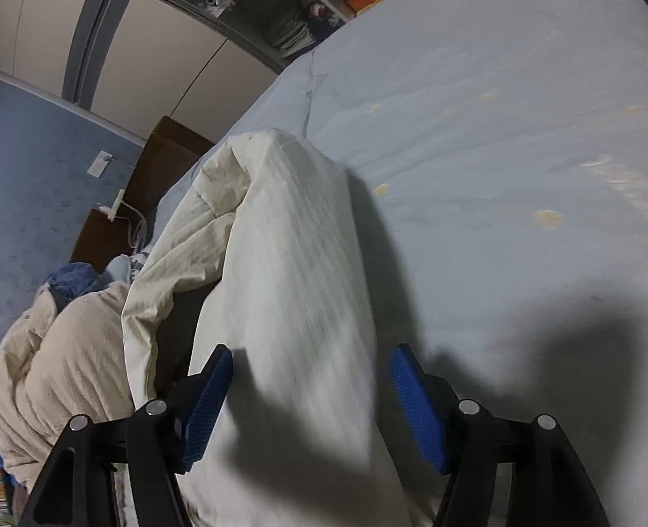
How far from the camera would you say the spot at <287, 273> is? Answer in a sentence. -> The depth is 13.0 cm.
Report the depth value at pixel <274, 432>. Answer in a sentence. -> The depth is 9.8 cm.
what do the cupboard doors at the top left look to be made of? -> They look like smooth laminated board panels.
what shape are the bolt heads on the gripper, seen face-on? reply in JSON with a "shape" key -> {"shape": "round"}
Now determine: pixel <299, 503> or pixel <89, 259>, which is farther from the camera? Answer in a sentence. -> Pixel <89, 259> lies farther out.
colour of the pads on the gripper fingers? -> Bright blue
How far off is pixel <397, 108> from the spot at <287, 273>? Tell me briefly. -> Roughly 20.5 cm in a straight line.
